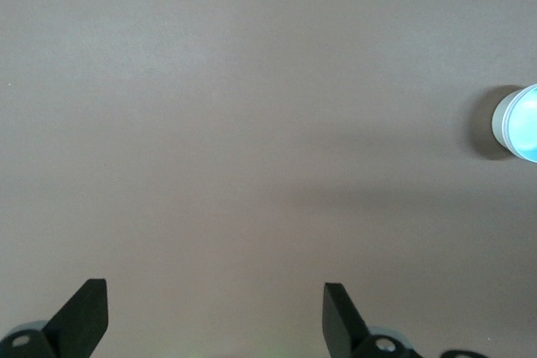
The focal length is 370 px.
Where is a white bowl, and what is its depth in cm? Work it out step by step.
Location: (516, 113)
Opposite edges: (515, 91), (515, 154)
Span in the image = 154 − 91 = 63 px
Actual span ≈ 9.6 cm
Depth = focal length × actual span ÷ span in the image = 370 × 9.6 ÷ 63 = 56.4 cm
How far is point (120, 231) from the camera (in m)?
0.656
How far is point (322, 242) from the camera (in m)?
0.637
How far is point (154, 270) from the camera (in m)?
0.667
